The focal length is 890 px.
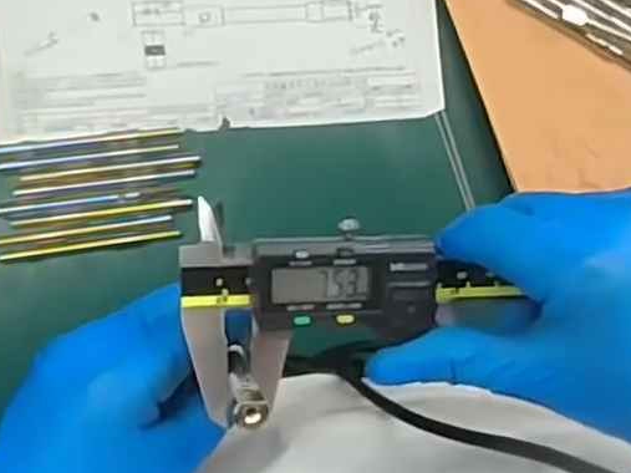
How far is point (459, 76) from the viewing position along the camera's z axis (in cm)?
60.2

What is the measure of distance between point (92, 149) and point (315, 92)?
0.15 meters

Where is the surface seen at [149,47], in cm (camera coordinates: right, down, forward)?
(-10.7, -12.2, 59.2)

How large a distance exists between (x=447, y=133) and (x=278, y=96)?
117 mm

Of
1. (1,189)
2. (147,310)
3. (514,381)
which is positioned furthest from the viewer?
(1,189)

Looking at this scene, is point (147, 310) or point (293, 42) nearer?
point (147, 310)

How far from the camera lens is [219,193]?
1.947ft

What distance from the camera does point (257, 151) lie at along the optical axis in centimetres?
59.7

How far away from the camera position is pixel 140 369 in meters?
0.29

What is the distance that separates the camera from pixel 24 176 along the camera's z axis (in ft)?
1.90

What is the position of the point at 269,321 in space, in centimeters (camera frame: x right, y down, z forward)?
(-1.4, 2.7, 27.8)

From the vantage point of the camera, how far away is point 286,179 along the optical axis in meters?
0.60

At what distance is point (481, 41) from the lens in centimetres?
59.6

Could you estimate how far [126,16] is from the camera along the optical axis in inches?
23.29

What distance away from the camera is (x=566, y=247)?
0.26 meters

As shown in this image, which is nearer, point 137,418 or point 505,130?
point 137,418

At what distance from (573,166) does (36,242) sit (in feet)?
1.17

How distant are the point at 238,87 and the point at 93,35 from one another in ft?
0.32

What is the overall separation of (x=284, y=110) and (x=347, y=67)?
52mm

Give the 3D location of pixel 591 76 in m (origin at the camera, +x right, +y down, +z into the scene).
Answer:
(0.190, -0.110, 0.604)

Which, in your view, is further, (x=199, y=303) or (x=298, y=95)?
(x=298, y=95)

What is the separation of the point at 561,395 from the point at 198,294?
117 millimetres

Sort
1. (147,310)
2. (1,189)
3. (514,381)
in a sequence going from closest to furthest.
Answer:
(514,381)
(147,310)
(1,189)
